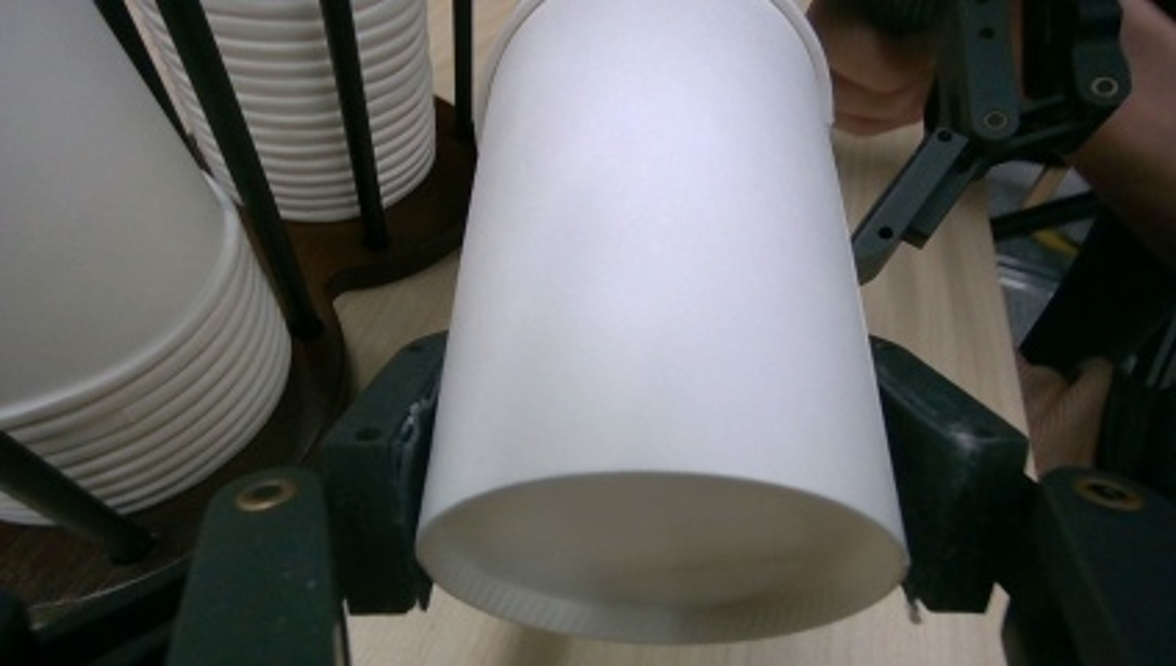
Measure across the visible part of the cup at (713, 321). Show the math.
Real span ~ 5.0 cm
Edge pixels: (450, 321), (863, 321)
Apparent span = 863 - 450 = 413 px
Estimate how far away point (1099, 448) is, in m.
0.261
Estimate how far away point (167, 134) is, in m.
0.111
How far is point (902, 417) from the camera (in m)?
0.072
